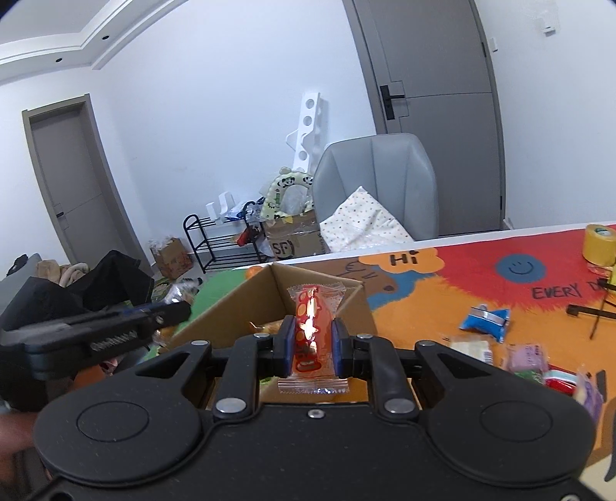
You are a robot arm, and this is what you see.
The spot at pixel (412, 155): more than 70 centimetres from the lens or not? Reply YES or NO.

YES

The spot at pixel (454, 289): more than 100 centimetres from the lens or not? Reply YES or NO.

NO

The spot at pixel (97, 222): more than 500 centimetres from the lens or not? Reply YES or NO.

NO

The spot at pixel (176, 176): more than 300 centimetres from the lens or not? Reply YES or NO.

NO

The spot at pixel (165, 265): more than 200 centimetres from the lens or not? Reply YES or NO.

YES

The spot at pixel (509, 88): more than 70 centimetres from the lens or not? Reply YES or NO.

YES

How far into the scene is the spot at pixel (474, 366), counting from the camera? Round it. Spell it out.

Seven centimetres

